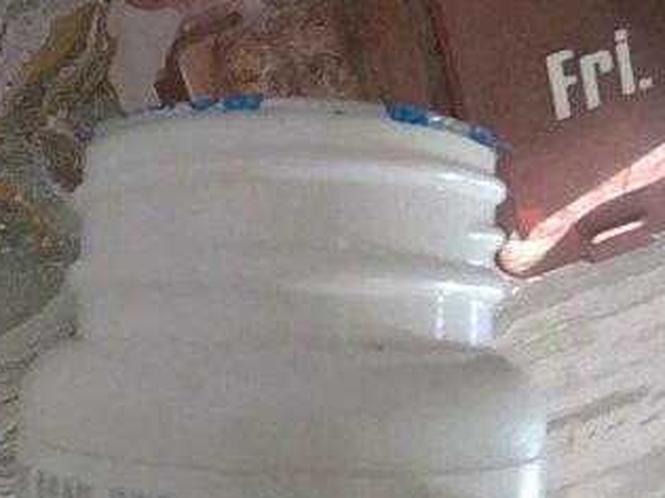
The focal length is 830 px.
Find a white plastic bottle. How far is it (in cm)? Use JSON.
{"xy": [281, 444], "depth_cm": 5.6}
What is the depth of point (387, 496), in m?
0.057
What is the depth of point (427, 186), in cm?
6.3
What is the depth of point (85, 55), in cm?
10.3
